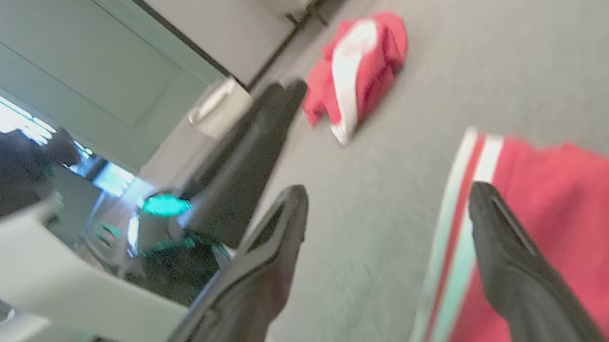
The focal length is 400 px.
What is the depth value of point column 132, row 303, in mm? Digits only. 166
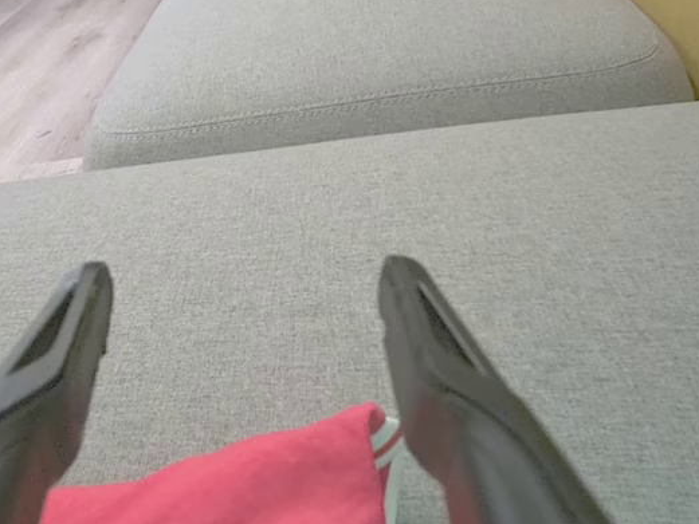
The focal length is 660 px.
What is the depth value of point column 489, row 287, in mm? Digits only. 299
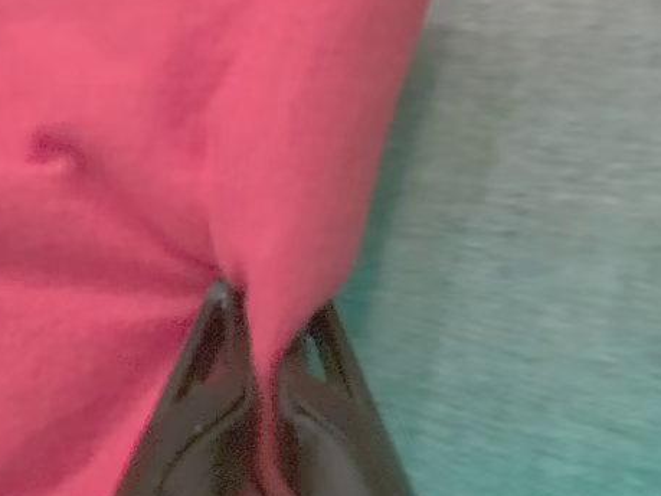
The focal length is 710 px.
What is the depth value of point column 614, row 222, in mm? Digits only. 106
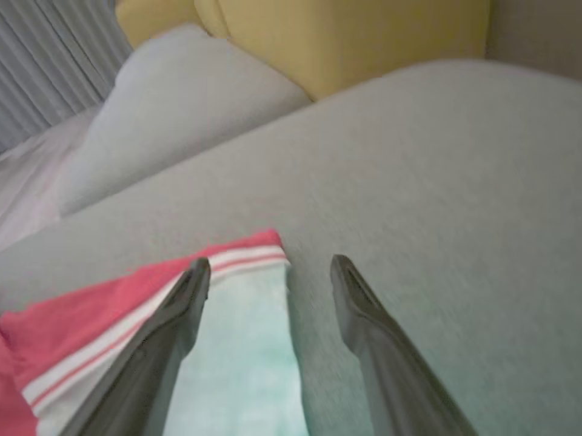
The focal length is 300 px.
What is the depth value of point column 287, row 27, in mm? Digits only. 631
